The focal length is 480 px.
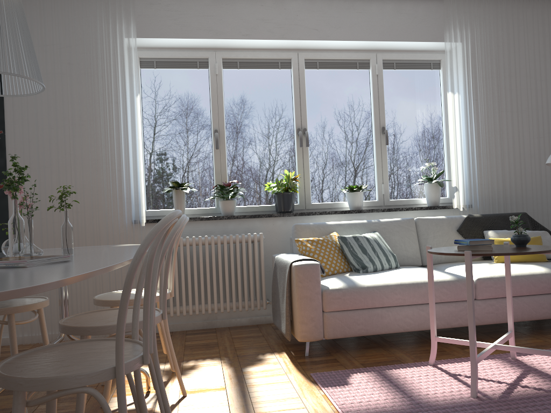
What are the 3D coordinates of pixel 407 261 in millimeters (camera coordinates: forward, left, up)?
(3861, -1065, -379)

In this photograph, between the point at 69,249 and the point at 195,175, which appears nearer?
the point at 69,249

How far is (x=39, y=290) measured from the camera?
94 cm

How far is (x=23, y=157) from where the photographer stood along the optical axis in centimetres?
372

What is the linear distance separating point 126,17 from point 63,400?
2.92 m

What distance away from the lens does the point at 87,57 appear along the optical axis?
12.5 ft

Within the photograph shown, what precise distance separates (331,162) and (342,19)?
4.18ft

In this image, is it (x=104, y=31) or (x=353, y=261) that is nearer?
(x=353, y=261)

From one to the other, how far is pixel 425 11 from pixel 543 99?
1.39 metres

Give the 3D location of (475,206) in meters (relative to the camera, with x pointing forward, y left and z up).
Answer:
(4.35, -1.82, 0.08)

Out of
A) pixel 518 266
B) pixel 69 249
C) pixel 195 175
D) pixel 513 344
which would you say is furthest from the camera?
pixel 195 175

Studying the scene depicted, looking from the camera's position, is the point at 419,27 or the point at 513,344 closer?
the point at 513,344

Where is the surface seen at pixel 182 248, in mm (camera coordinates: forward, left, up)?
(3767, 737, -268)

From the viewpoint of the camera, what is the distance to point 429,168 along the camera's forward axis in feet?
15.2

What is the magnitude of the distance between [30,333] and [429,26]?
14.1ft

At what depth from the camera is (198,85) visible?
14.1ft

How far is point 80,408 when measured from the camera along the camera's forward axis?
1.75 metres

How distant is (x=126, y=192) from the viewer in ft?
12.6

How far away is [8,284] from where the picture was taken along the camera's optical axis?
0.95m

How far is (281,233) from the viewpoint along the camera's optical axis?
4121 millimetres

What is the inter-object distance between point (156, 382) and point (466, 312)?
85.2 inches

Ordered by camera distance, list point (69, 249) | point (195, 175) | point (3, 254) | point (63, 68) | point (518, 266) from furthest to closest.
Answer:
point (195, 175) → point (63, 68) → point (518, 266) → point (3, 254) → point (69, 249)

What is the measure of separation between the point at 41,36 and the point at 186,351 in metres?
2.70
